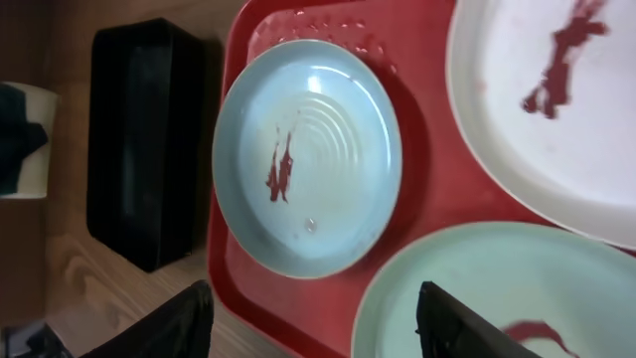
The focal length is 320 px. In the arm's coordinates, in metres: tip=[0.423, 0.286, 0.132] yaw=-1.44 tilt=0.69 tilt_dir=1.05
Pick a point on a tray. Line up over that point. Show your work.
Tray: at (328, 308)
Spot straight below the gripper: (431, 226)
Gap right in the picture ≈ -0.082 m
Gap up in the picture ≈ -0.077 m
Picture right, in the arm's axes = (cos(yaw), sin(yaw)) = (cos(-1.44), sin(-1.44)) = (0.130, -0.991)
Picture up, in the arm's axes = (-sin(yaw), cos(yaw)) = (0.991, 0.130)
Move = gap right × picture right + gap up × picture up = -0.082 × (0.130, -0.991) + (-0.077) × (0.991, 0.130) = (-0.087, 0.071) m
New position = tip + move = (0.423, 0.286) + (-0.087, 0.071) = (0.336, 0.357) m
Length of the move = √((-0.087)² + 0.071²) = 0.112 m
Already lined up (within 0.02 m)? 0.112 ≥ 0.02, so no
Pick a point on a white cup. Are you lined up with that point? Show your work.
White cup: at (21, 139)
Spot straight below the gripper: (431, 226)
Gap right in the picture ≈ -0.267 m
Gap up in the picture ≈ 0.057 m
Picture right, in the arm's axes = (cos(yaw), sin(yaw)) = (cos(-1.44), sin(-1.44)) = (0.130, -0.991)
Picture up, in the arm's axes = (-sin(yaw), cos(yaw)) = (0.991, 0.130)
Move = gap right × picture right + gap up × picture up = -0.267 × (0.130, -0.991) + 0.057 × (0.991, 0.130) = (0.022, 0.272) m
New position = tip + move = (0.423, 0.286) + (0.022, 0.272) = (0.445, 0.558) m
Length of the move = √(0.022² + 0.272²) = 0.273 m
Lined up (within 0.02 m)? 0.273 ≥ 0.02, so no
